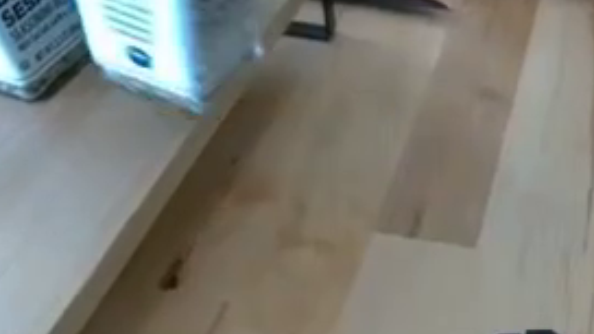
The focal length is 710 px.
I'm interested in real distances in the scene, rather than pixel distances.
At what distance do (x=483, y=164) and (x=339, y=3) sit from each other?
0.488ft

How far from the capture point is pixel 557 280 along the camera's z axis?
0.854ft

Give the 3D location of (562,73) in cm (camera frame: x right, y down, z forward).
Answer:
(13.3, -4.8, 34.6)

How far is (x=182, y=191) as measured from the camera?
326 mm

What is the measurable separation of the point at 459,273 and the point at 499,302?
0.020 meters

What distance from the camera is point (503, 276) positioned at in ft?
0.872

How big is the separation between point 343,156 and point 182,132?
76mm

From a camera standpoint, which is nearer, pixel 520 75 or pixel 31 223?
pixel 31 223

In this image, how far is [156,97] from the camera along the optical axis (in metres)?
0.300

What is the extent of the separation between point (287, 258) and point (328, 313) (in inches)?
1.27

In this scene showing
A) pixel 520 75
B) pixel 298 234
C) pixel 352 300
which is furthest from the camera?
pixel 520 75

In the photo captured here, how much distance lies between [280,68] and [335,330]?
16.1 cm

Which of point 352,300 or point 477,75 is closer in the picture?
point 352,300

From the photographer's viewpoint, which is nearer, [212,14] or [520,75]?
[212,14]

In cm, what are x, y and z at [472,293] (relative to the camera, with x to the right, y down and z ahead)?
(6.7, 4.8, 26.2)

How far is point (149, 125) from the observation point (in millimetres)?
289

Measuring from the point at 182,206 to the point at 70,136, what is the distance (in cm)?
5.3

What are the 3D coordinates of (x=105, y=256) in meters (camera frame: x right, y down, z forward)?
(-0.060, 0.030, 0.247)

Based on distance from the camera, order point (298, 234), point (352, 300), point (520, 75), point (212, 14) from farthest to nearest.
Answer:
point (520, 75) → point (298, 234) → point (352, 300) → point (212, 14)

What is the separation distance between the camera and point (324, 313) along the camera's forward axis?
26.8cm

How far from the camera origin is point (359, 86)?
1.180 ft

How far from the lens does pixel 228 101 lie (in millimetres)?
303

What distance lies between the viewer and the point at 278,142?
33.9 cm
